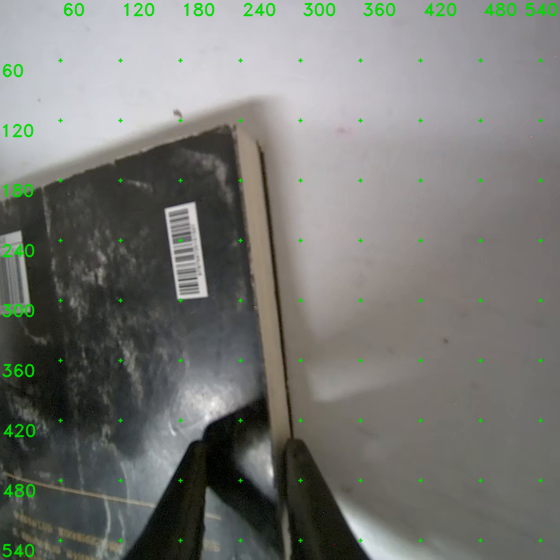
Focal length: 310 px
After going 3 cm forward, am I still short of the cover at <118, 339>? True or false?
false
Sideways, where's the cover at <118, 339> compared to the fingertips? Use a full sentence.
The left/right displacement of the cover at <118, 339> relative to the tool tip is 3.7 cm to the left.
